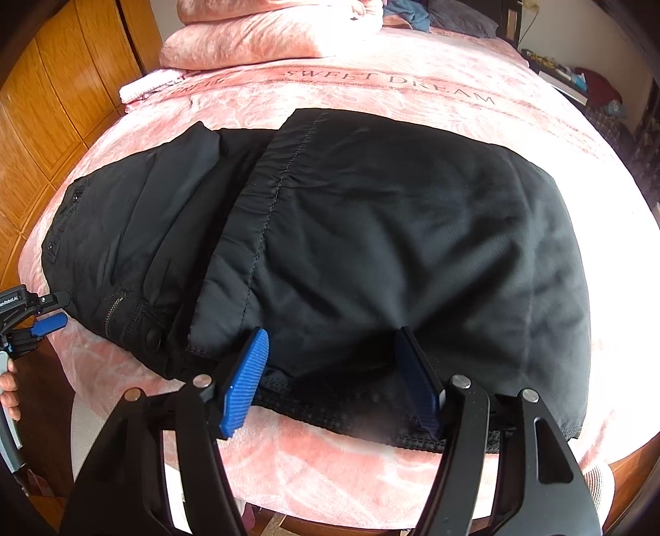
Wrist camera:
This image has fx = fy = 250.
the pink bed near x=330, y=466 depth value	10.9 centimeters
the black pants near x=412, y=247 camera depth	12.5 centimeters
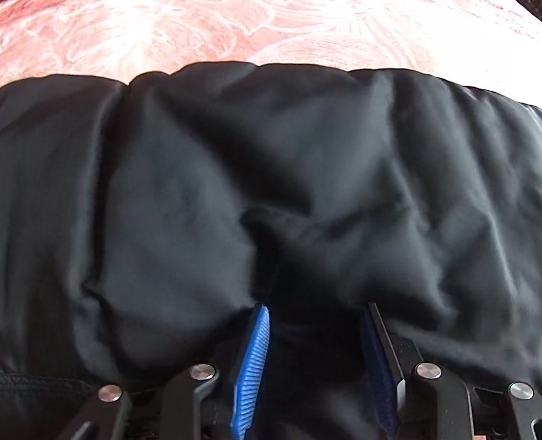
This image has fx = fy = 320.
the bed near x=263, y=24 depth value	24.3 centimeters
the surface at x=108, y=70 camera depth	20.8 centimeters
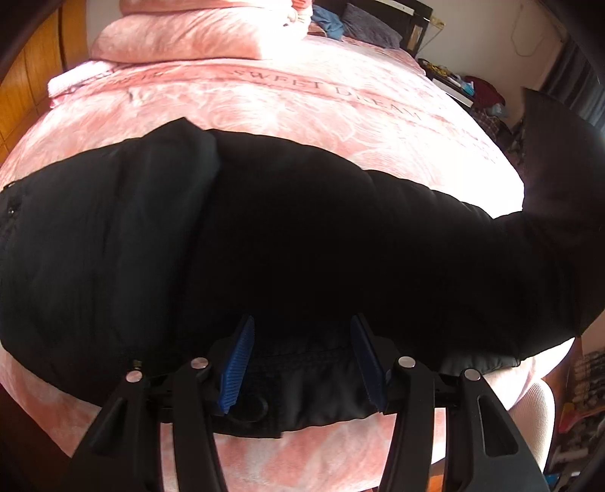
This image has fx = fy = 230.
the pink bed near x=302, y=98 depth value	32.1 centimeters
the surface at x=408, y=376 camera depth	6.5 centimeters
